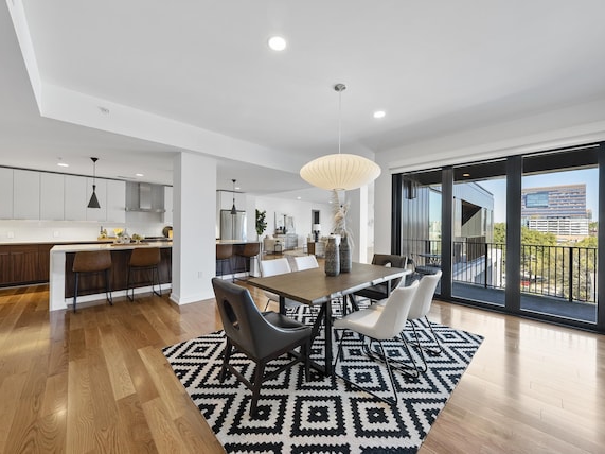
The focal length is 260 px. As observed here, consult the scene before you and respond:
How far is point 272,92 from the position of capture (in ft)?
8.98

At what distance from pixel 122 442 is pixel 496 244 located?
4881 mm

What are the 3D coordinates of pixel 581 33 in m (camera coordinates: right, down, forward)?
(2.00, -1.39, 1.88)

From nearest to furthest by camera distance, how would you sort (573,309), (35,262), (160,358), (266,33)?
(266,33)
(160,358)
(573,309)
(35,262)

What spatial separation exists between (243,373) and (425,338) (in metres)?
1.89

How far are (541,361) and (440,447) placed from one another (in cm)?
162

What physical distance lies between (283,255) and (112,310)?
23.7ft

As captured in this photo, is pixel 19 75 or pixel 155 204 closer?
pixel 19 75

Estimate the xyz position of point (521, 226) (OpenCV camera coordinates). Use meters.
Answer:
(2.95, -0.01, 3.51)

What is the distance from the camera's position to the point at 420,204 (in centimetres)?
472

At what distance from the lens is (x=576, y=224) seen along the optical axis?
326 centimetres

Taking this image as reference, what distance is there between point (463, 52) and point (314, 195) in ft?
30.7

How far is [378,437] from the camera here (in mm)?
1472

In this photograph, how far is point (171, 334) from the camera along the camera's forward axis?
9.19ft

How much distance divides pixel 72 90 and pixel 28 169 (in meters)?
3.80

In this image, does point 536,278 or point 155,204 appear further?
point 155,204

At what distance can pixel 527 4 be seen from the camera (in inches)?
65.0

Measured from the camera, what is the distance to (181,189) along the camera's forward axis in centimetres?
382

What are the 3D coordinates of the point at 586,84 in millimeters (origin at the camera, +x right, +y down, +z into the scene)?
(2759, -1387, 2541)

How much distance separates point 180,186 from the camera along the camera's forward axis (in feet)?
12.6

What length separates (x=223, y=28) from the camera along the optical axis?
187 cm

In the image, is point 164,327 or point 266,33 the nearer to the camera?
point 266,33

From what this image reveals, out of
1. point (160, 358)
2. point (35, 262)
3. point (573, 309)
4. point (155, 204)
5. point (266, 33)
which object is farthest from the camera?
point (155, 204)
